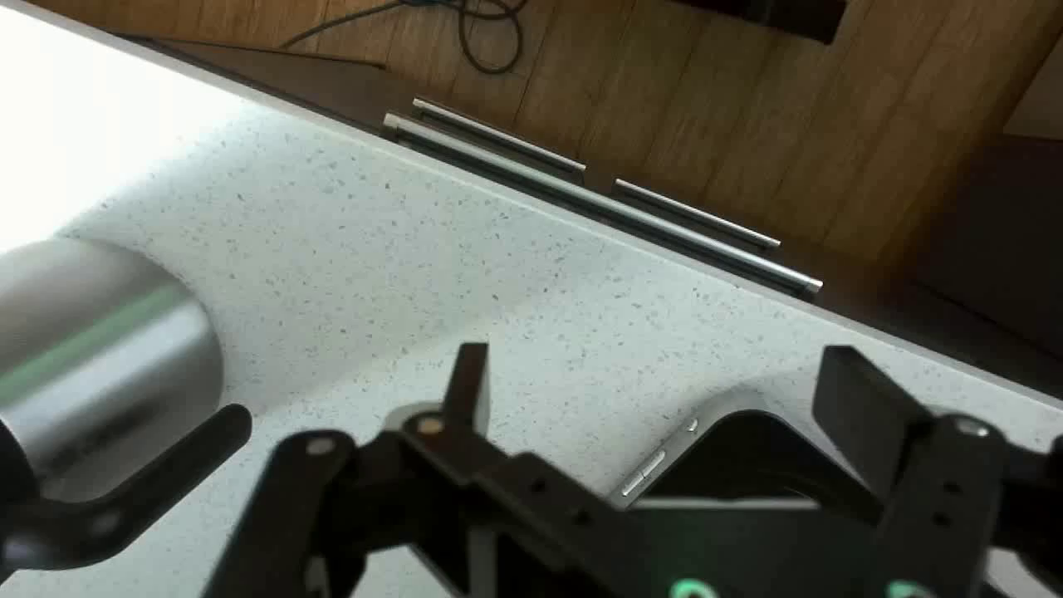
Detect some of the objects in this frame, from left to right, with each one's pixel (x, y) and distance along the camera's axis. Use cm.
1. stainless steel kettle: [110, 370], 30.6 cm
2. black smartphone: [741, 454], 37.4 cm

